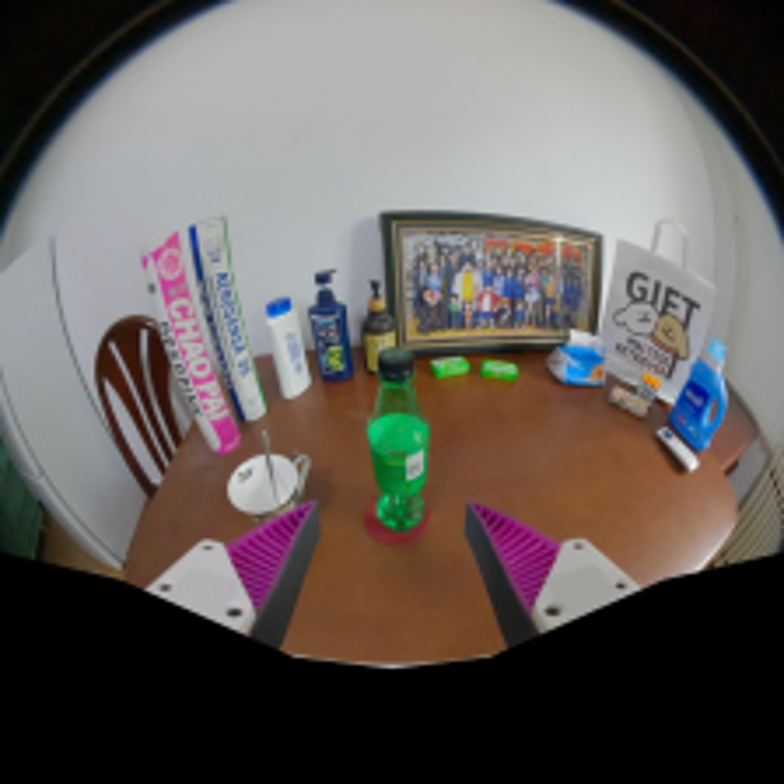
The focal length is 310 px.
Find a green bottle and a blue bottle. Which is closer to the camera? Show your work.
Green bottle: pixel (397, 435), depth: about 27.1 cm
Blue bottle: pixel (327, 316), depth: about 58.7 cm
Compare the depths: 27.1 < 58.7
Answer: green bottle
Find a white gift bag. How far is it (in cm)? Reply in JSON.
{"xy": [645, 323], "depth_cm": 53.6}
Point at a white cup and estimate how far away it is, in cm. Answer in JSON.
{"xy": [250, 488], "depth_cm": 36.2}
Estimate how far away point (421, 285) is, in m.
0.687
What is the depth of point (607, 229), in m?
0.651
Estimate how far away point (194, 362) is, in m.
0.400
